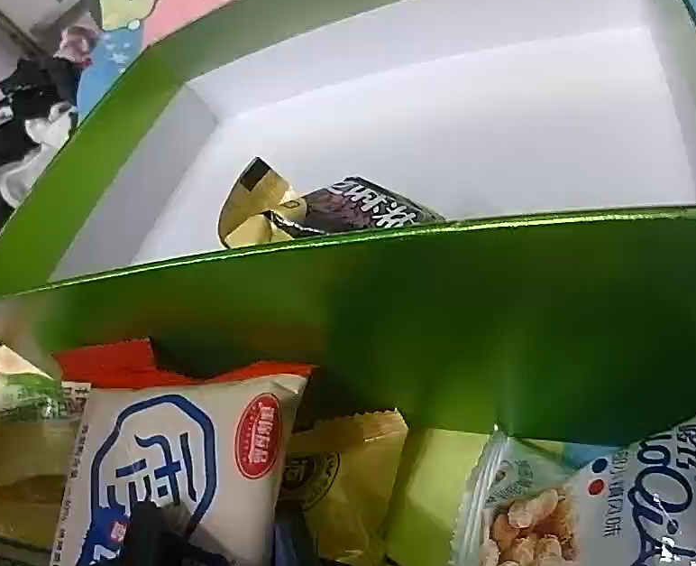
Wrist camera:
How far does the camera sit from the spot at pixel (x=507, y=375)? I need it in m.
About 0.106 m.

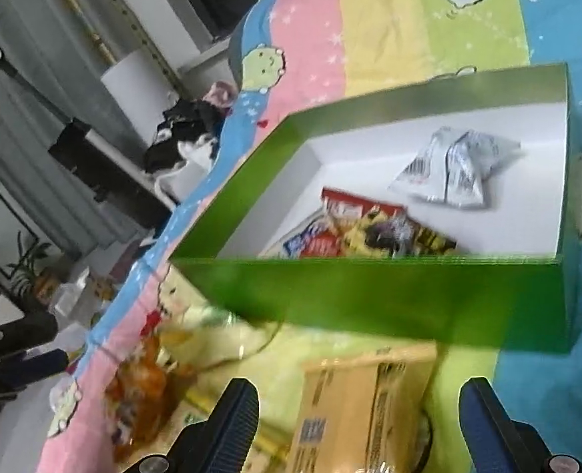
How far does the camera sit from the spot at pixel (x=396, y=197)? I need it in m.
About 0.329 m.

